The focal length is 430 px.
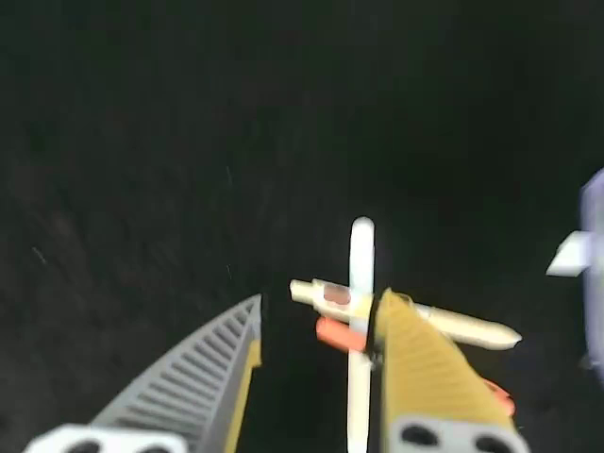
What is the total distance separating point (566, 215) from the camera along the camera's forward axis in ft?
0.786

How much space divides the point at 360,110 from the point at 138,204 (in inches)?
4.58

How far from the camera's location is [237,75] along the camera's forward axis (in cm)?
19.9

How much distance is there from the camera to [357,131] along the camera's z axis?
0.211 metres

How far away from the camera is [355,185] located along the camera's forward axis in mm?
218

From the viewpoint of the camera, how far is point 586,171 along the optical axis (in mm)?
237

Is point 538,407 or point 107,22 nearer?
point 107,22

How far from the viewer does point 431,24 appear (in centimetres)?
20.7

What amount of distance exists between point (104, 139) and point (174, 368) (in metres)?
0.136

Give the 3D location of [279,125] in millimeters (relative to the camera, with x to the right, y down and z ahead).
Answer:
(-6, -46, 206)

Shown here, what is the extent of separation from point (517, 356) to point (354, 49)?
201 millimetres

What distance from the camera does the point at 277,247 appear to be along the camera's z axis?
0.722 feet

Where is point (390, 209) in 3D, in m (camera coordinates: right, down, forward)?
(0.051, -0.006, 0.223)

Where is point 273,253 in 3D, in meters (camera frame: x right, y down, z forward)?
(-0.010, 0.017, 0.221)

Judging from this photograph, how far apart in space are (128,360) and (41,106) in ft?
0.426

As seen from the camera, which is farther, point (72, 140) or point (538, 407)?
point (538, 407)

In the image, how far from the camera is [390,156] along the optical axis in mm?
216

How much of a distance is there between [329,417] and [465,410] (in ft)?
0.615

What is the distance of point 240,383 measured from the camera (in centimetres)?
10.3

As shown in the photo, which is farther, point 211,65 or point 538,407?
point 538,407
